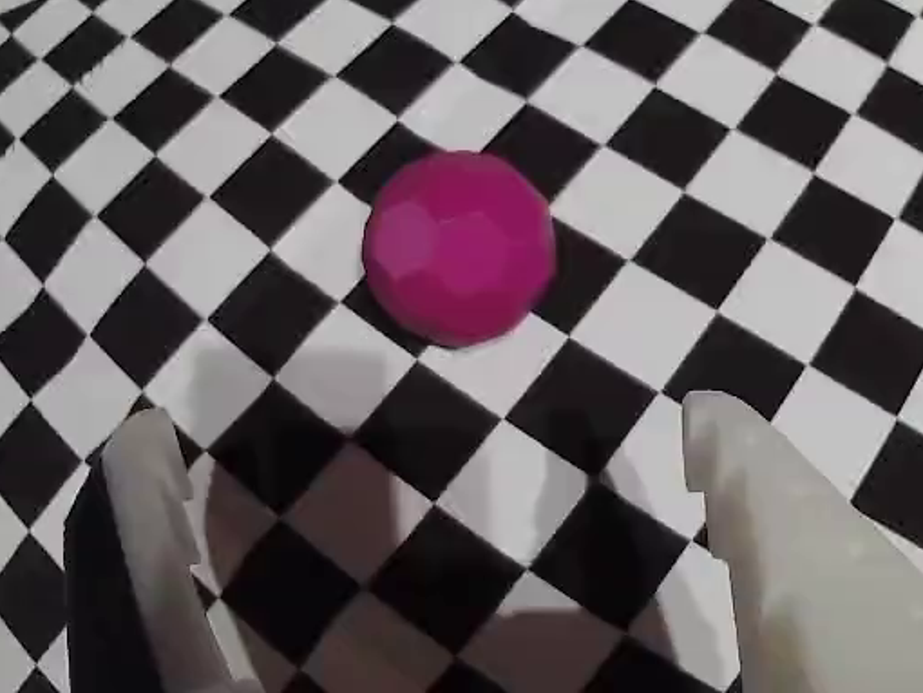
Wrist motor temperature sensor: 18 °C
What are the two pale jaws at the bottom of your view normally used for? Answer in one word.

Gripping

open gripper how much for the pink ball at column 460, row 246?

0.034 m, roughly.

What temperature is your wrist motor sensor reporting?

18 °C

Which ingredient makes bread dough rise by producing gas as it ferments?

Yeast

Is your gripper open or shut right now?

Your gripper is open.

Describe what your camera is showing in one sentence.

A faceted pink ball sits on a black and white checkered surface, with the two jaws of a gripper reaching in from the bottom.

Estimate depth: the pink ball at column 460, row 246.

I'd estimate 0.161 m.

